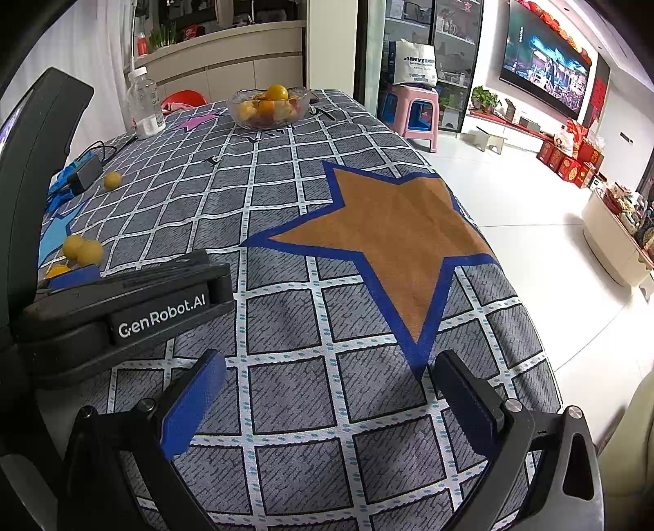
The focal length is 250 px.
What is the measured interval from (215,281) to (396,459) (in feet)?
0.352

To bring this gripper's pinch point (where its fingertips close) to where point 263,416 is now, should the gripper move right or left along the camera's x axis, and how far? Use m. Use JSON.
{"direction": "left", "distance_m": 0.031}

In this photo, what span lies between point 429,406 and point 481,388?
0.033 metres

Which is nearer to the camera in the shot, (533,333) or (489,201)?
(533,333)

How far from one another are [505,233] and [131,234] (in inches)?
53.16

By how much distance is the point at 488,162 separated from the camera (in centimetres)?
153.8

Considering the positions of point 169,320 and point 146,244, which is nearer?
point 169,320

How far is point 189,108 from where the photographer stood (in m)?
0.933

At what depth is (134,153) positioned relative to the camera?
0.305 meters

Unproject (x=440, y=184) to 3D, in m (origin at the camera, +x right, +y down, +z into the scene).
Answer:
(0.099, -0.084, 0.198)

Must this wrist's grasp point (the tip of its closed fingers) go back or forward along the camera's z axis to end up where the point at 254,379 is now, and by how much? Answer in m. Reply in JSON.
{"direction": "back", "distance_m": 0.020}

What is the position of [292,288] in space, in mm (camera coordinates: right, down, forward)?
(-20, 5, 139)

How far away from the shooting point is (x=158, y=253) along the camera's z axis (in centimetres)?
15.6

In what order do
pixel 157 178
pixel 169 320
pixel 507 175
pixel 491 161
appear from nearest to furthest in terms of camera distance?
1. pixel 169 320
2. pixel 157 178
3. pixel 507 175
4. pixel 491 161

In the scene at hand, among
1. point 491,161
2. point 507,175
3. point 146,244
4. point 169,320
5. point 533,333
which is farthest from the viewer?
point 491,161

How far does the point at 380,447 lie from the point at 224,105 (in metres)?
0.621

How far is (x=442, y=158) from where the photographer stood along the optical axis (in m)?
1.457

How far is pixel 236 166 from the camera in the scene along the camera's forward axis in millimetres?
230

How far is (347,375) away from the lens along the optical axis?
0.110 m

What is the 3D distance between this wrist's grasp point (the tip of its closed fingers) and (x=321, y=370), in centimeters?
1.9

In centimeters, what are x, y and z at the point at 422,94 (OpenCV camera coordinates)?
(58.2, -116.0, 119.2)

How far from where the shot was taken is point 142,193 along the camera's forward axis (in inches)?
8.33

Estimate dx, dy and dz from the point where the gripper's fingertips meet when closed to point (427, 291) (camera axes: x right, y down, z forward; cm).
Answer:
(5.4, -3.0, 0.5)

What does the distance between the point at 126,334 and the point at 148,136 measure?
20.80 inches

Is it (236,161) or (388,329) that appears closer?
(388,329)

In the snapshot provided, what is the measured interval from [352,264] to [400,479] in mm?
118

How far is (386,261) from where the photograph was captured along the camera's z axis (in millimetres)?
149
